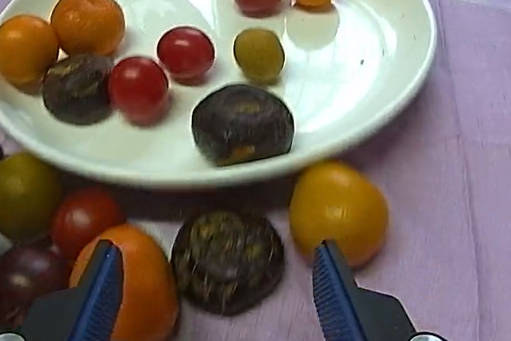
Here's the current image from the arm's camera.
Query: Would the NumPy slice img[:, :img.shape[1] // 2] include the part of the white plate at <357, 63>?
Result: No.
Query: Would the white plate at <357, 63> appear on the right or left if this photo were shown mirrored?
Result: Left.
